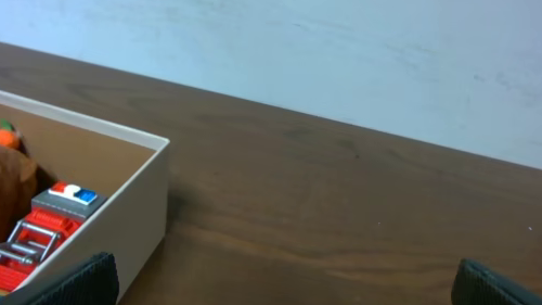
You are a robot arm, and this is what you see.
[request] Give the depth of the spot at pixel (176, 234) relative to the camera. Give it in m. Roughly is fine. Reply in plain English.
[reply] Relative to the camera, the spot at pixel (176, 234) sits at a depth of 0.32 m.
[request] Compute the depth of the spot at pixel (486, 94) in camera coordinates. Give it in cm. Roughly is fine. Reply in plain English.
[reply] From where the picture was taken, the spot at pixel (486, 94) is about 57 cm away.
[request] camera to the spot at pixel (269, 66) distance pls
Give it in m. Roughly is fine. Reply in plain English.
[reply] Along the camera's viewing axis, the spot at pixel (269, 66) is 0.58 m out.
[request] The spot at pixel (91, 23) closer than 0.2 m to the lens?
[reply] nope
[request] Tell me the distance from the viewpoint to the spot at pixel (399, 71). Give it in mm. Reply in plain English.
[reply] The estimated depth of the spot at pixel (399, 71) from the camera is 560 mm.
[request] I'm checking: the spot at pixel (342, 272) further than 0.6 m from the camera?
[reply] nope
